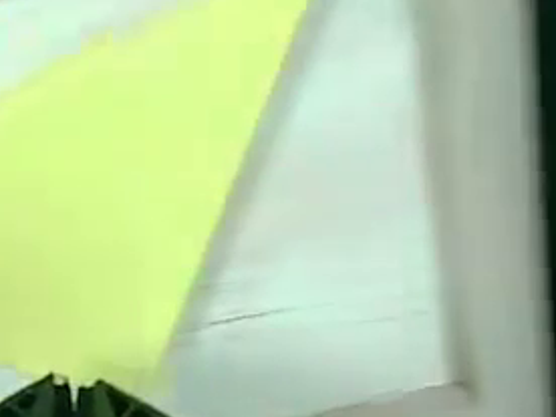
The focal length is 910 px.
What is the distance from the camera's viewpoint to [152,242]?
135mm

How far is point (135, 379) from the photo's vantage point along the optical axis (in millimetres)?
143

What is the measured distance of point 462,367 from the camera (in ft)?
0.488

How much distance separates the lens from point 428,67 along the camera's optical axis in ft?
0.429

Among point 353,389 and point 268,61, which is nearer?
point 268,61

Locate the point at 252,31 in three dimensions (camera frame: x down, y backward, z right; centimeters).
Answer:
(-2.4, -12.7, -0.4)

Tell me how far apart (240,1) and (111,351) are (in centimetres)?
5.6

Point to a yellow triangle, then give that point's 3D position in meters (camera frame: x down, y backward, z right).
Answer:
(35, 202), at (-0.001, -0.130, -0.035)

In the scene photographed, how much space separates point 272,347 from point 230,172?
0.031m

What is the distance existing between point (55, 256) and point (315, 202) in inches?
1.56

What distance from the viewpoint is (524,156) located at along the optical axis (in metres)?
0.137

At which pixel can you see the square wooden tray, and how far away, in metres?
(488, 178), 0.137 metres

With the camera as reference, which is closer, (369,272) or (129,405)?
(129,405)

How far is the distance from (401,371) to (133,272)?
4.6 cm

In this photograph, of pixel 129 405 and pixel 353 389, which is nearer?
pixel 129 405

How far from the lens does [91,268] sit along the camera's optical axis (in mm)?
135

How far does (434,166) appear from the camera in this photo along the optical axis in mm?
137

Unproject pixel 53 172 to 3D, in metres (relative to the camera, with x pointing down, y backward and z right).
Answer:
(-0.005, -0.129, -0.032)

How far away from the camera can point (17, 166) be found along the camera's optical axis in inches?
5.04
